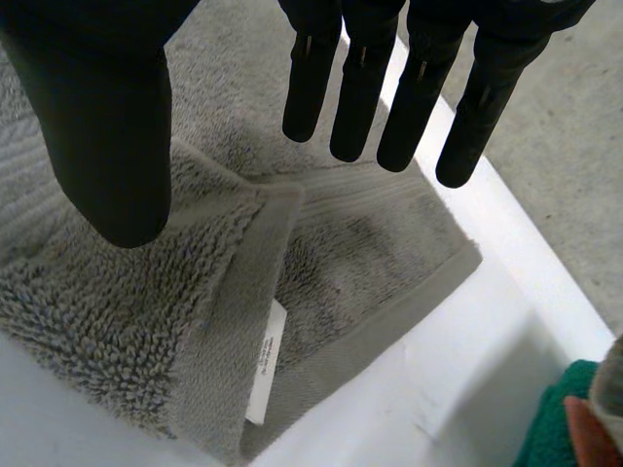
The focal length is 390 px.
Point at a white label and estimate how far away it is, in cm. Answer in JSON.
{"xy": [265, 375], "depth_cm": 14.1}
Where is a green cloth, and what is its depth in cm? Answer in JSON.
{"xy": [555, 428], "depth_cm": 21.7}
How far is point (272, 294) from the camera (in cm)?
11.5
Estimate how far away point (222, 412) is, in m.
0.095
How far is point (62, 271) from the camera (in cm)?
10.2
